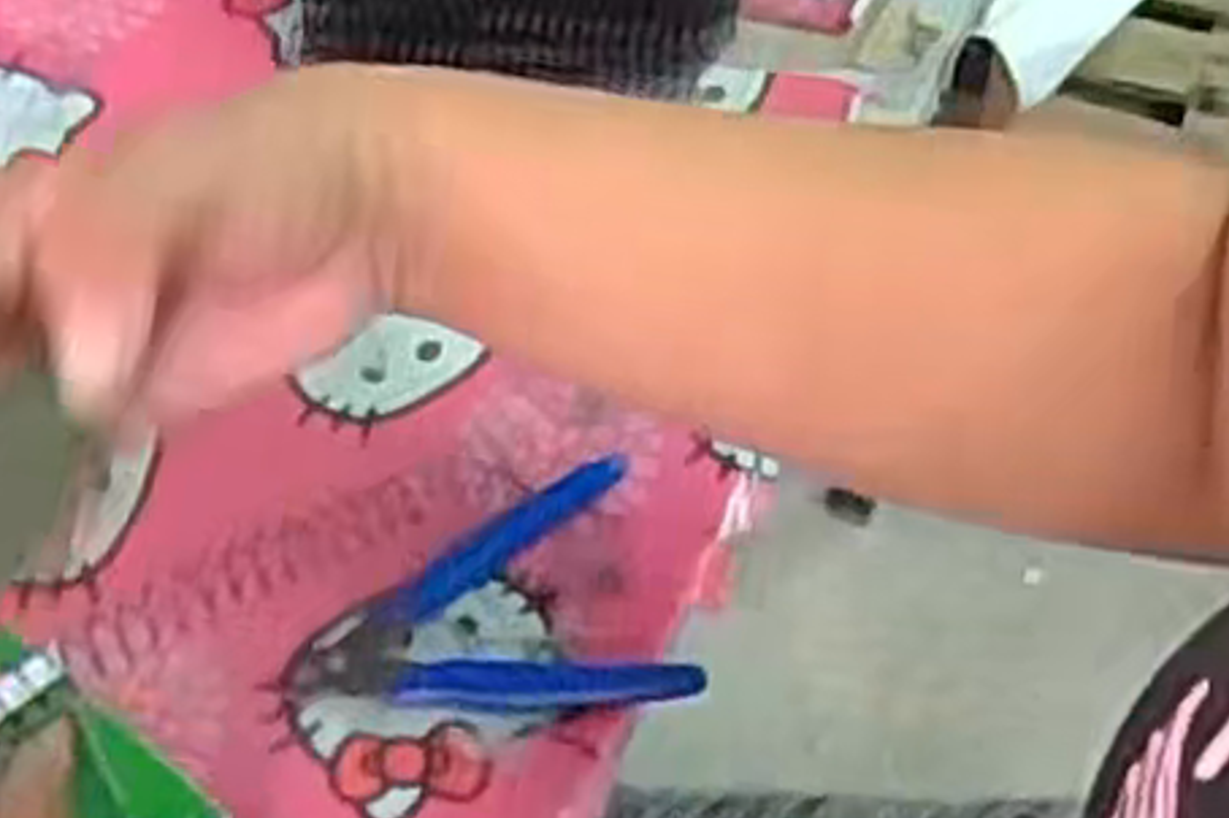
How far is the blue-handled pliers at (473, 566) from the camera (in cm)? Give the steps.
Opposite edges: (289, 688), (704, 677)
Real size parallel to the image plane ≈ 12.5 cm
Size in pixels = sqrt((704 - 289)^2 + (688 - 677)^2) = 415 px
Focal length ≈ 1900 px
Depth = focal length * real size / size in pixels = 1900 * 12.5 / 415 = 57.2 cm
